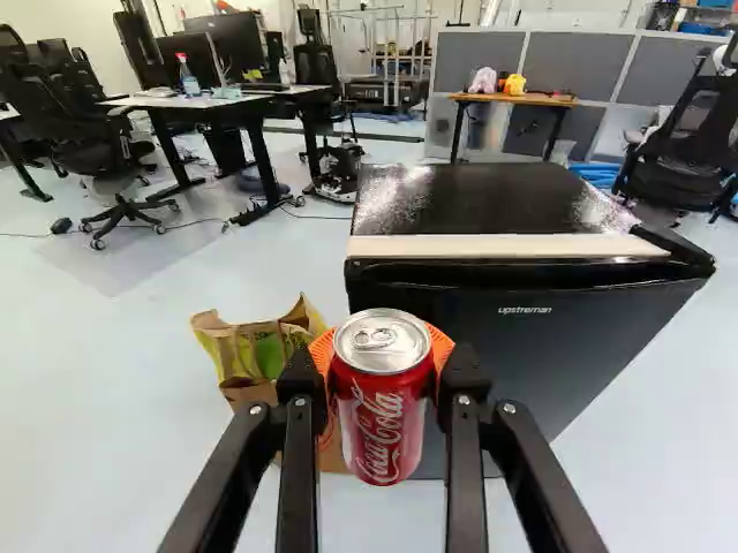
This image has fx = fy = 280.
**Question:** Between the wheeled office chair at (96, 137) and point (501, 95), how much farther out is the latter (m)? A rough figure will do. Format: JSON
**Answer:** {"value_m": 0.8}

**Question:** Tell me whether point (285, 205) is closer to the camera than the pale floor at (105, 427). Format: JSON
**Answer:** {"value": false}

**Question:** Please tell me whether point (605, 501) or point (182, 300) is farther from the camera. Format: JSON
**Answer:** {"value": "point (182, 300)"}

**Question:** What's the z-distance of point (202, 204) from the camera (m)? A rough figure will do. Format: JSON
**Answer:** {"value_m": 2.4}

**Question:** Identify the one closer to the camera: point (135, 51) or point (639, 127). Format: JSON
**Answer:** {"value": "point (639, 127)"}

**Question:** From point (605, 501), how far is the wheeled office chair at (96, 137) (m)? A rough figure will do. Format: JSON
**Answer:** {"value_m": 2.9}

